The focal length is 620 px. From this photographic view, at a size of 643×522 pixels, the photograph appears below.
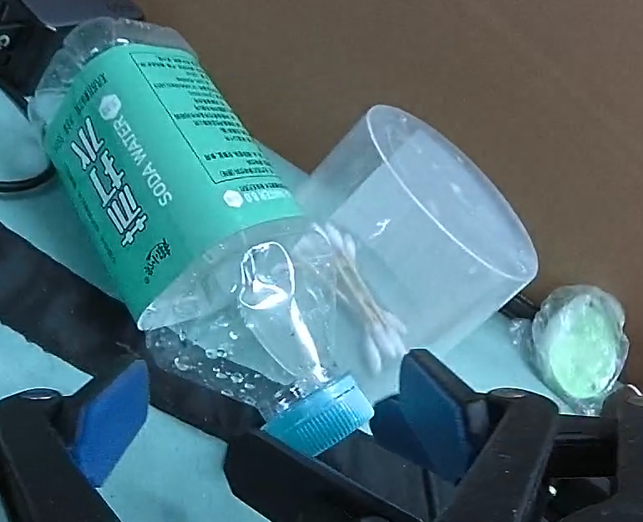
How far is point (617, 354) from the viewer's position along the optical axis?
1.229 feet

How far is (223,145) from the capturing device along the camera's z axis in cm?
19.0

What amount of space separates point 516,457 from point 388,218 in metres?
0.130

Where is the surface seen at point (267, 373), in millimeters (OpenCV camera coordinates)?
(-19, 41, 223)

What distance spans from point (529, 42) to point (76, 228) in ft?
0.753

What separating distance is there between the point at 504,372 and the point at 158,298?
0.220m

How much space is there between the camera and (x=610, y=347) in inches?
14.66

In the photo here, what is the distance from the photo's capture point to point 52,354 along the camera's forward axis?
0.572 feet

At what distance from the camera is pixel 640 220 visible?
341 mm

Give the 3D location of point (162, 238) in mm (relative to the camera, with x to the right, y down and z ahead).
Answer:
(-47, -6, 181)

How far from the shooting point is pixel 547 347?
1.175 feet

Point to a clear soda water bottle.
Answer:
(163, 184)

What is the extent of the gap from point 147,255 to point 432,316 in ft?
0.329

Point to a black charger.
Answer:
[63, 5]

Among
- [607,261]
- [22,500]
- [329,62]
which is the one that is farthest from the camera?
[607,261]

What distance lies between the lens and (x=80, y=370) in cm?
17.8

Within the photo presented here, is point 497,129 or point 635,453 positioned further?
point 497,129

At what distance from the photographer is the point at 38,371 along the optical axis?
0.168 metres

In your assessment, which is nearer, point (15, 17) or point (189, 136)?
point (189, 136)
